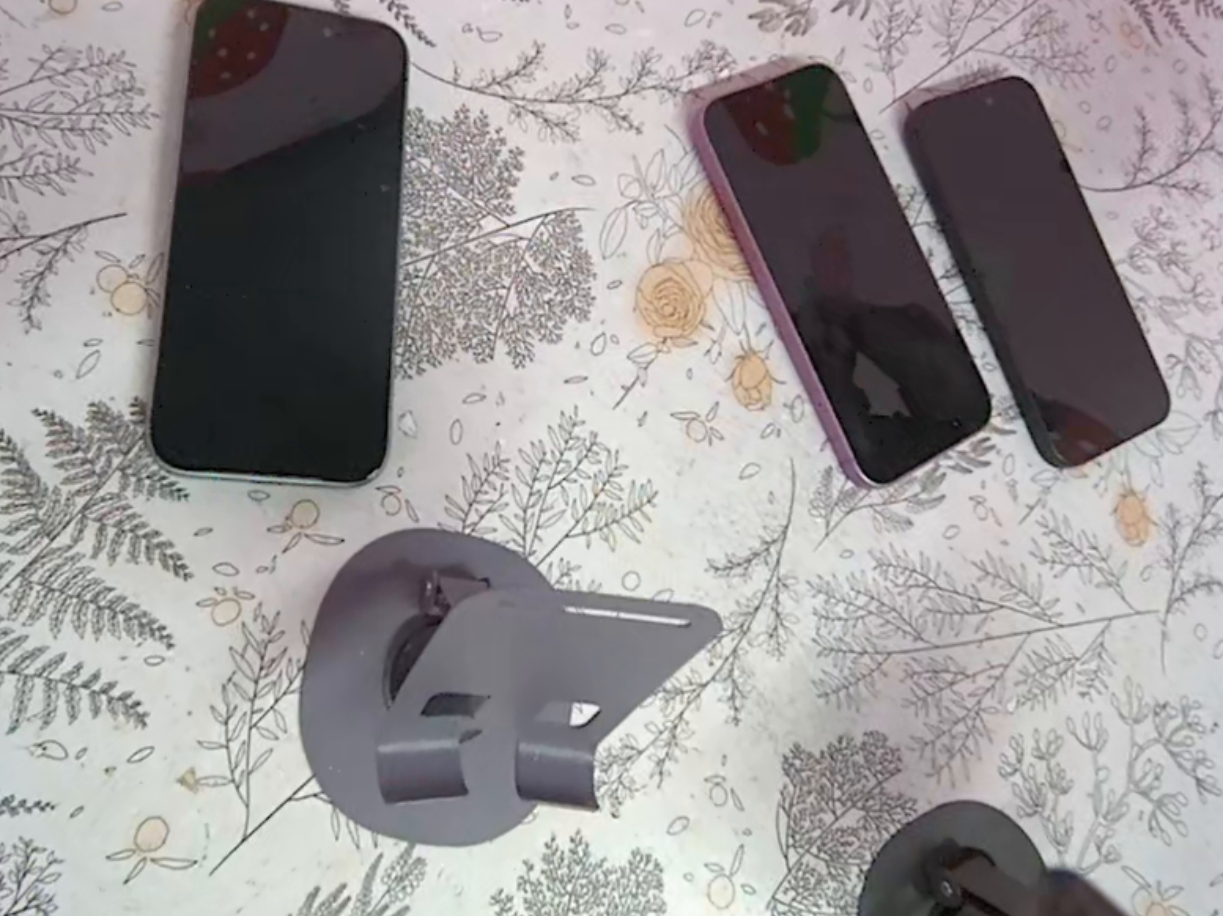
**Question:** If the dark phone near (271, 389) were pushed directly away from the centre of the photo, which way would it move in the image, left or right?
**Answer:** left

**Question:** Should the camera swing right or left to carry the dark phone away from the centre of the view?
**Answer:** right

